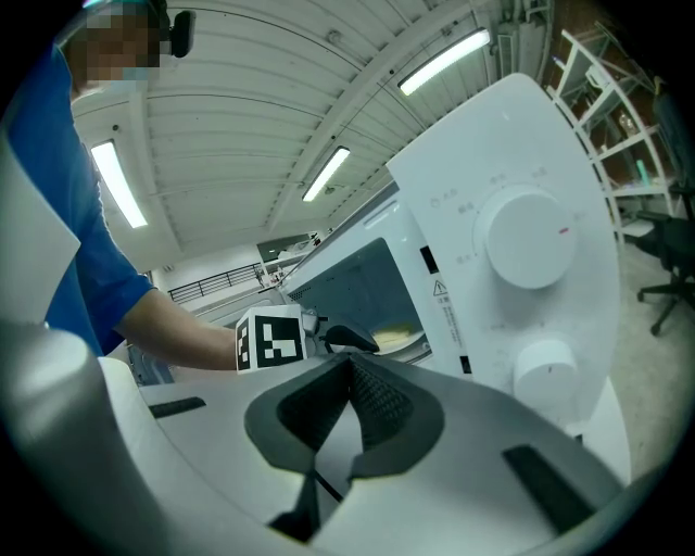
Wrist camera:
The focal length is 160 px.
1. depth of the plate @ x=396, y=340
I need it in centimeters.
28 centimeters
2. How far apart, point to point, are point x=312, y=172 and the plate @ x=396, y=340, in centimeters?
288 centimeters
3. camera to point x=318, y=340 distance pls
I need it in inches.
8 inches
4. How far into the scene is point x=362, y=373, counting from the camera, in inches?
3 inches
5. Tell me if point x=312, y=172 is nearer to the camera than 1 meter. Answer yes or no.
no
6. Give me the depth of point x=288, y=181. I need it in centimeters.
242 centimeters
